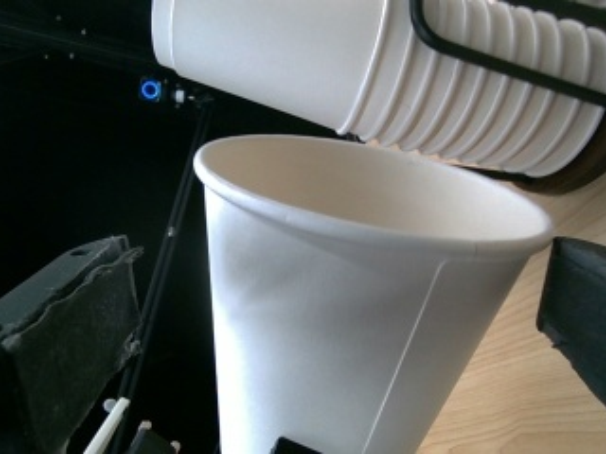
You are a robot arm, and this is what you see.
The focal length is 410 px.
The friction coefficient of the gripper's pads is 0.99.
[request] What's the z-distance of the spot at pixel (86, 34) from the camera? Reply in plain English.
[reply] The z-distance from the camera to the spot at pixel (86, 34) is 1462 mm.
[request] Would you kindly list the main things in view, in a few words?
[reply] White paper cups, black holder, gripper jaws, wooden surface
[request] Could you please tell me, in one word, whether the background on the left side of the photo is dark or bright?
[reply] Dark
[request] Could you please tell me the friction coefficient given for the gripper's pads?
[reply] It is 0.99.
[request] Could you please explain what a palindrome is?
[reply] A palindrome is a word or phrase that reads the same forwards and backwards, such as "level".
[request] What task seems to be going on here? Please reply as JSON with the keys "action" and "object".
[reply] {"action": "grasping", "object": "white paper cup"}
